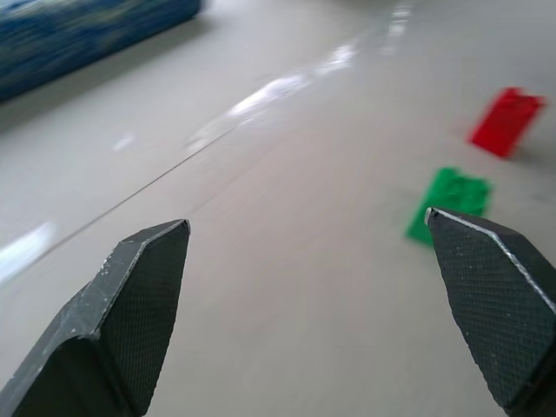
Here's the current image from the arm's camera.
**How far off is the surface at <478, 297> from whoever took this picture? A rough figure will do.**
8 centimetres.

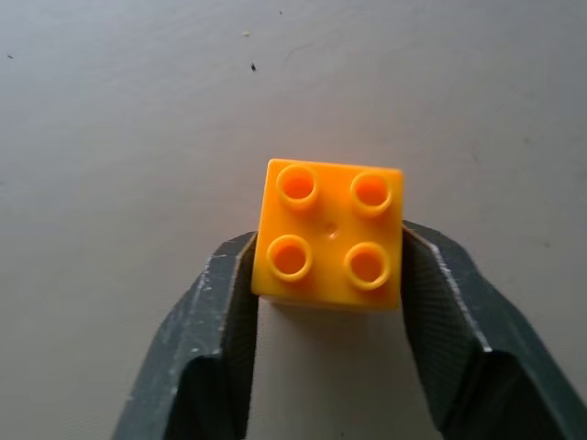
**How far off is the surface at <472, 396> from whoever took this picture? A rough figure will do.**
6 centimetres.

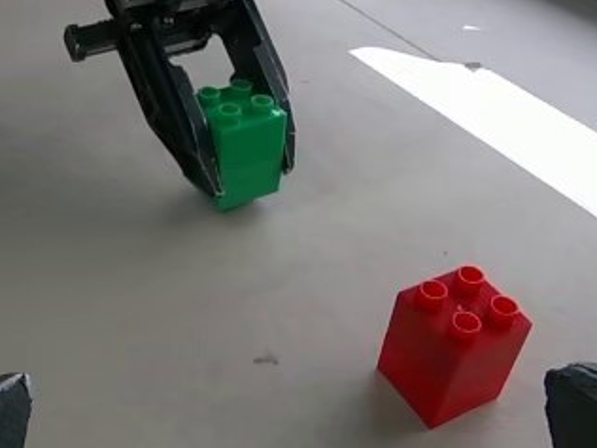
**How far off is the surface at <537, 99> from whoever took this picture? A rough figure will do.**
40 centimetres.

